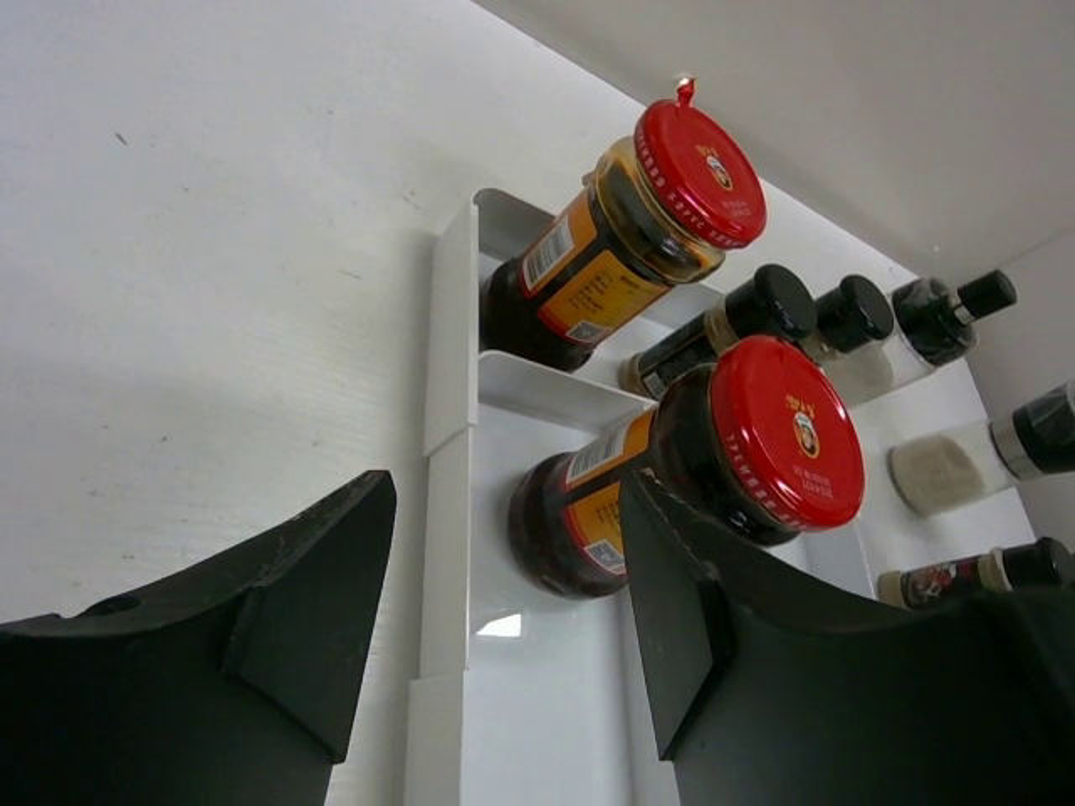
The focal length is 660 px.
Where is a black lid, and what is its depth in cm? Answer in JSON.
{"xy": [770, 303], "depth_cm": 30.3}
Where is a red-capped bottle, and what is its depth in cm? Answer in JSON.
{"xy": [751, 437], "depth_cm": 19.1}
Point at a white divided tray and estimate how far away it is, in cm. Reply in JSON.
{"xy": [528, 697], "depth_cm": 26.7}
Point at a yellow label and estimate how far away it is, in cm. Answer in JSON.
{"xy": [607, 294], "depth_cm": 27.8}
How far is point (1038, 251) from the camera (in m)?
0.754
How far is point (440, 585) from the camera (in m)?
0.247
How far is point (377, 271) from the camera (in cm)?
31.7
